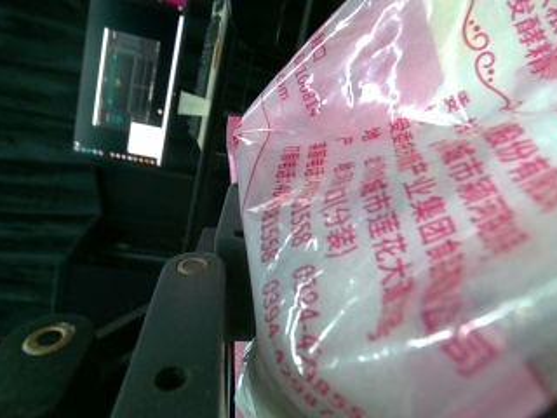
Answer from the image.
From the camera, how far is the lit monitor at x=131, y=82? No need to be exact. Tell me briefly. Answer: 150 centimetres, roughly.
From the camera, how far is the spot at pixel x=333, y=222? No need to be exact. Tell me briefly. Answer: 8 centimetres, roughly.
From the camera, how far is the spot at pixel x=362, y=279? No need to be exact. Tell me briefly. Answer: 7 centimetres, roughly.
